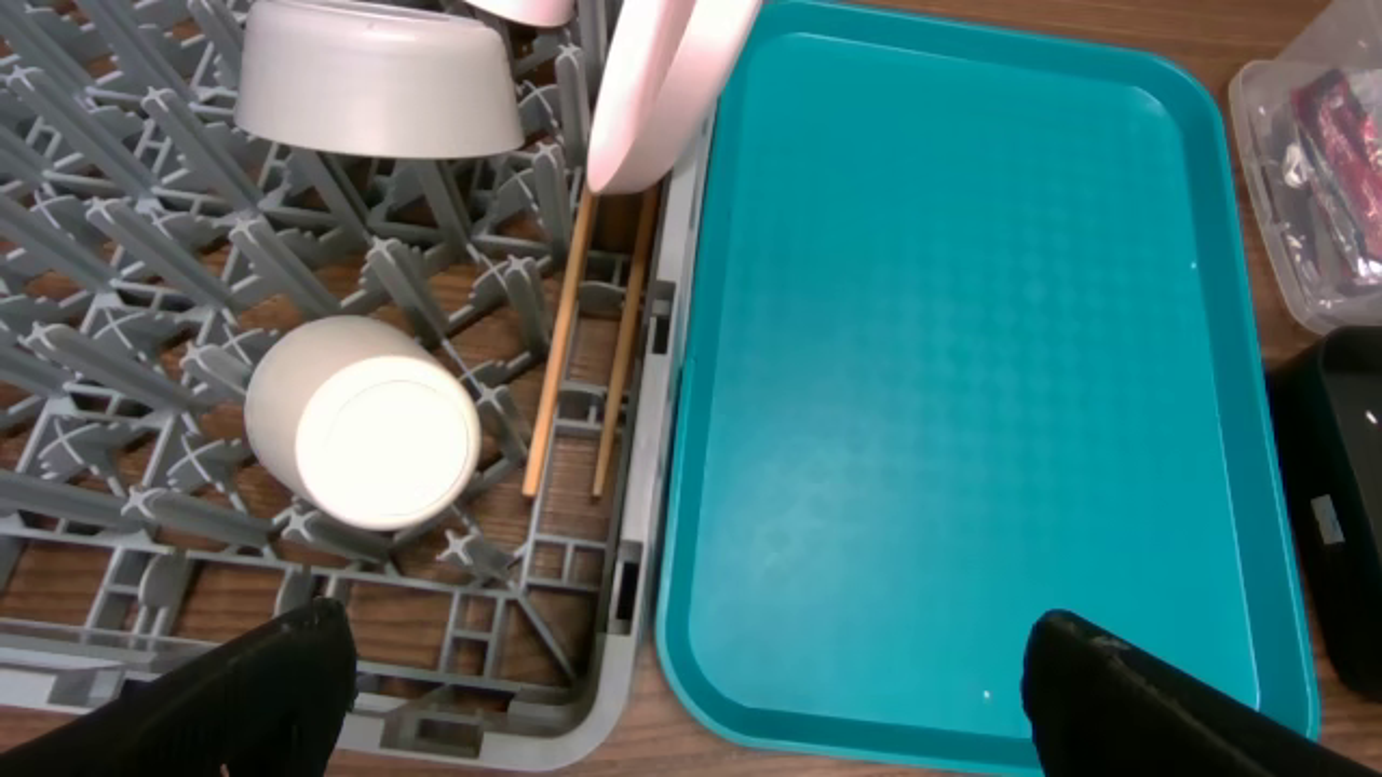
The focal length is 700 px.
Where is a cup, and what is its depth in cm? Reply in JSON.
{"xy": [361, 421], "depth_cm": 21.6}
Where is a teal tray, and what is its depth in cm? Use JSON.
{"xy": [977, 456], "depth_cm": 35.2}
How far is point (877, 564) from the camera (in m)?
0.330
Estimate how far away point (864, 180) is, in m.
0.401
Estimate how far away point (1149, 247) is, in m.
0.403
